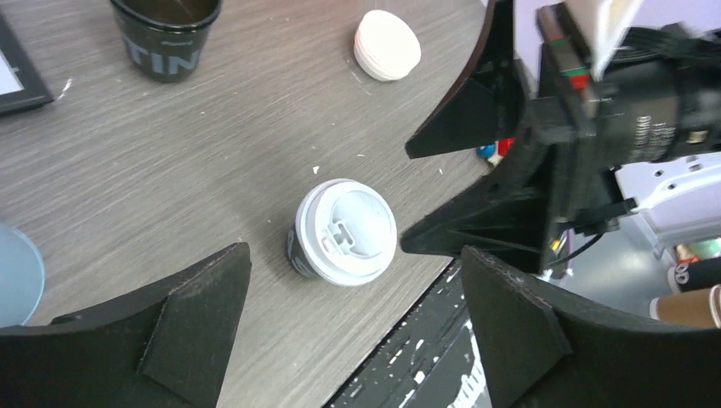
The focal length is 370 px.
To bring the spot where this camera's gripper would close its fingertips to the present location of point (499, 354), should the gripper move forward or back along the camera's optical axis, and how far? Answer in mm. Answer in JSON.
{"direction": "back", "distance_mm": 41}

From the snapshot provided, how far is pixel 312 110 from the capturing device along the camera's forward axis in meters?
0.444

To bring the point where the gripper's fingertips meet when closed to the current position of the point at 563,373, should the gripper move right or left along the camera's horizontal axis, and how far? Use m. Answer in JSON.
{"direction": "right", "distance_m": 0.044}

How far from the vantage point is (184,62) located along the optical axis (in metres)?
0.342

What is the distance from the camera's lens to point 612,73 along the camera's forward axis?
164 mm

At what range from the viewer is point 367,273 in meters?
0.296

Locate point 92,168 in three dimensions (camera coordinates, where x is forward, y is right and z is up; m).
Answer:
(0.318, -0.234, 0.033)

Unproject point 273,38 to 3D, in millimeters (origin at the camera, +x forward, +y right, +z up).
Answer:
(447, -106, 205)

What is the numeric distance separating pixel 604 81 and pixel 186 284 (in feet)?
0.613

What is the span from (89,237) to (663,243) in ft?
3.086

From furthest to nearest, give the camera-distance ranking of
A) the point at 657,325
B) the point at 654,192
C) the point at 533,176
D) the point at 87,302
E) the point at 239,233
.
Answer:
1. the point at 654,192
2. the point at 239,233
3. the point at 87,302
4. the point at 533,176
5. the point at 657,325

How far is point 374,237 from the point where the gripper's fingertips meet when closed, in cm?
16.2

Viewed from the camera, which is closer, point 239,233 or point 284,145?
point 239,233

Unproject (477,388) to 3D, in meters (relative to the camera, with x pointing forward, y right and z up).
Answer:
(0.431, 0.138, -0.215)

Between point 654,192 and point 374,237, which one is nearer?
point 374,237

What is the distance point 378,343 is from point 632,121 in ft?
1.041

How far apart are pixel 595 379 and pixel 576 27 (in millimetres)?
146

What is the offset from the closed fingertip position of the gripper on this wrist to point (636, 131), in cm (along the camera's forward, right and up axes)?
(1.4, 12.7, 5.2)

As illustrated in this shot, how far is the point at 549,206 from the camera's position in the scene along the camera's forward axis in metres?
0.154

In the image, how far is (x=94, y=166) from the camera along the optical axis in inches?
12.57

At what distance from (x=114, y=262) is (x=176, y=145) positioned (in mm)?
121

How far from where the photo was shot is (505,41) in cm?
20.6

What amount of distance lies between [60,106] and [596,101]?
0.401 m

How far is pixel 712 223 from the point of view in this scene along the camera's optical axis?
26.30 inches

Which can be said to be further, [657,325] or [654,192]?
[654,192]

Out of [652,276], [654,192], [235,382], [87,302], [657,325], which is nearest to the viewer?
[657,325]

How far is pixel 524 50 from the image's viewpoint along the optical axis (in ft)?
2.242
